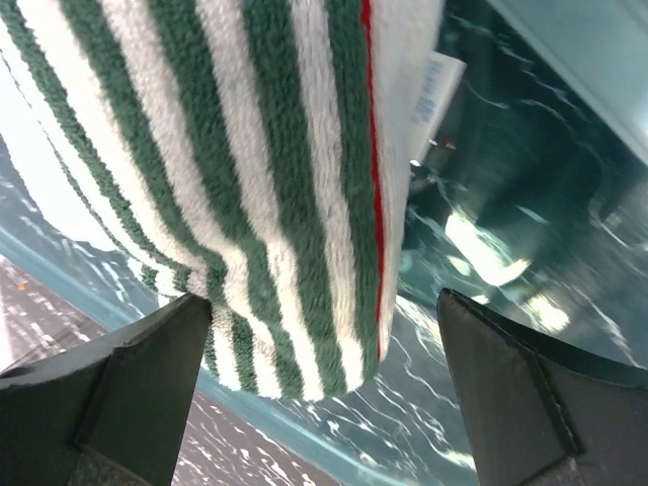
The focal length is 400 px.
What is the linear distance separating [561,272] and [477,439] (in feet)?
0.26

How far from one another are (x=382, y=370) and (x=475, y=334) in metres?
0.14

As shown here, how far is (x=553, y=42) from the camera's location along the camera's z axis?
0.12m

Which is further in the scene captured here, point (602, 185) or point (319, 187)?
point (602, 185)

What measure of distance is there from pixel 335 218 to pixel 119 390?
2.61 inches

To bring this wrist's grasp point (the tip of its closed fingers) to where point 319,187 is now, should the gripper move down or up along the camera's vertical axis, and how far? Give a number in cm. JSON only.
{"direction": "up", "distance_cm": 3.5}

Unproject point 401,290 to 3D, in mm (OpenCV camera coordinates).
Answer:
(37, 22, 201)

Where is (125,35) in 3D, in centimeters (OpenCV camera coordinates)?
(-4.4, -4.6, 8.5)

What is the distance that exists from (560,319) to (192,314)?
0.482ft

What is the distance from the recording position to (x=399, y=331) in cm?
21.8

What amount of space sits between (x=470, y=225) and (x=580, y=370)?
0.311ft

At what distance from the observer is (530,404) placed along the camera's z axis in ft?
0.27

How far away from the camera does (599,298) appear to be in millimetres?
152

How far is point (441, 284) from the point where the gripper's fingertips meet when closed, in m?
0.07

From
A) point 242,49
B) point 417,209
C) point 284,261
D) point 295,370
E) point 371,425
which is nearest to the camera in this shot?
point 242,49

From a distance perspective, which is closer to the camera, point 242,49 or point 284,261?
point 242,49

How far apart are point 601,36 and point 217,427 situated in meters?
0.48

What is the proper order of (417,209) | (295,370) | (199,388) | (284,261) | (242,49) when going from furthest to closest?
1. (199,388)
2. (417,209)
3. (295,370)
4. (284,261)
5. (242,49)

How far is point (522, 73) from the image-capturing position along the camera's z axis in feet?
0.41

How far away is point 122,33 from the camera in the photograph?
8.4cm

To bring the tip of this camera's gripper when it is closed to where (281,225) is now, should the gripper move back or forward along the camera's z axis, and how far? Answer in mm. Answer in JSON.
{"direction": "back", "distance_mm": 38}

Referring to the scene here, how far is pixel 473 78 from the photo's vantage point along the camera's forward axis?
133mm

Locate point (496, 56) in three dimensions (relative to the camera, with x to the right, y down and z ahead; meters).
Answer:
(0.054, -0.061, 0.126)

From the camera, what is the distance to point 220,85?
0.09m

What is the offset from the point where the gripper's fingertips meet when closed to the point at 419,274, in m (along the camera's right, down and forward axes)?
(0.046, -0.006, 0.041)

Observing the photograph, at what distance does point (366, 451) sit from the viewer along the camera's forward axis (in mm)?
307

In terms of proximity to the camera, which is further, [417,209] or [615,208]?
[417,209]
